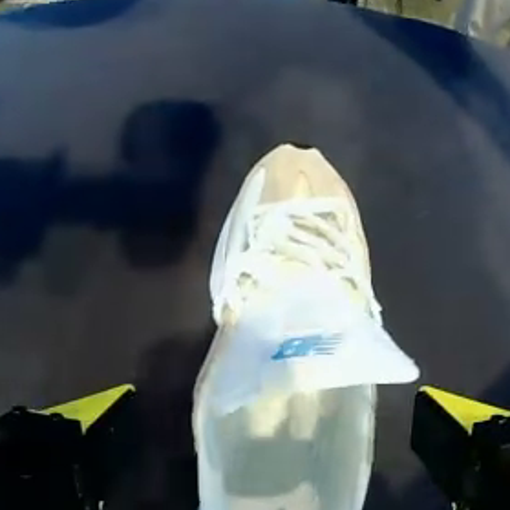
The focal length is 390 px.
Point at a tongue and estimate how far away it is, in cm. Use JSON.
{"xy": [309, 339], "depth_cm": 12.7}
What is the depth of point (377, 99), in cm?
36.2
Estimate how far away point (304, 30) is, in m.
0.388
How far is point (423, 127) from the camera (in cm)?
35.7
